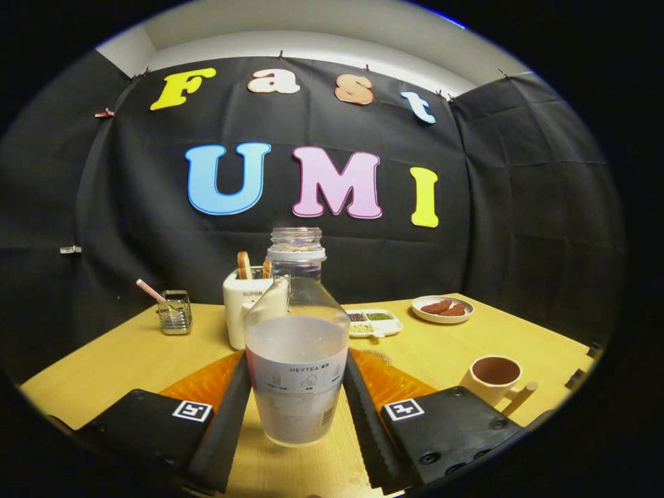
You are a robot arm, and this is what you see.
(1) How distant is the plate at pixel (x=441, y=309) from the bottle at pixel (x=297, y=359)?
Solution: About 64.6 cm apart.
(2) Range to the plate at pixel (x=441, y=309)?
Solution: Close to 61.5 cm.
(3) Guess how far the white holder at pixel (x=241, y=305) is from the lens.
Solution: Maybe 37.9 cm.
